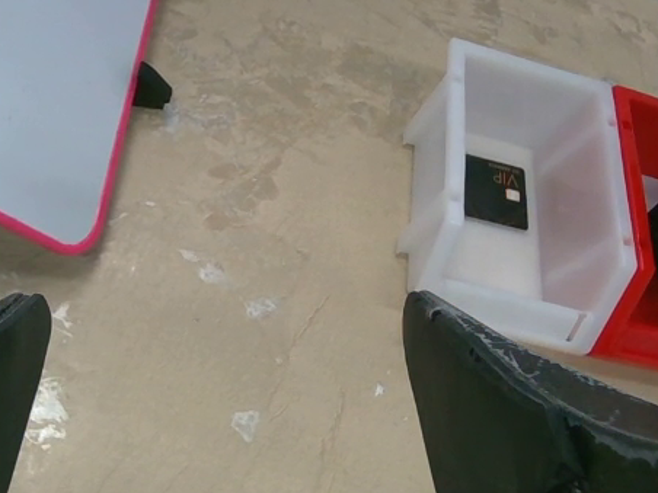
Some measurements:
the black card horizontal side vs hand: Right
